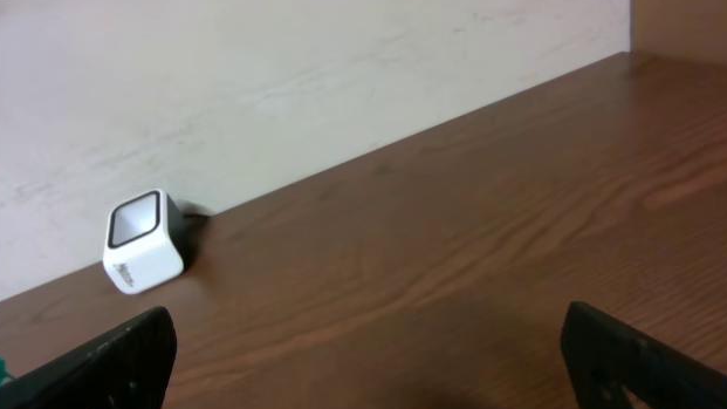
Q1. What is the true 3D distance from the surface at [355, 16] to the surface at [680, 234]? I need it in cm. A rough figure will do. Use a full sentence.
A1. distance from the surface at [355, 16] to the surface at [680, 234] is roughly 44 cm

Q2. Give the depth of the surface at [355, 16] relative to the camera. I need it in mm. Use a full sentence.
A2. Relative to the camera, the surface at [355, 16] sits at a depth of 516 mm.

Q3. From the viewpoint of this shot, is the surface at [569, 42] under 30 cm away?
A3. no

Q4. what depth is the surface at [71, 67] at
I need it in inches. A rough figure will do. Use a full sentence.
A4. The estimated depth of the surface at [71, 67] from the camera is 19 in.

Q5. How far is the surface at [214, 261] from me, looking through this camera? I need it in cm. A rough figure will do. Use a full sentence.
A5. Seen from the camera, the surface at [214, 261] lies at a depth of 48 cm.

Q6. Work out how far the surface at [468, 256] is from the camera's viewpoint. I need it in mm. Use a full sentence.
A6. The estimated depth of the surface at [468, 256] from the camera is 341 mm.

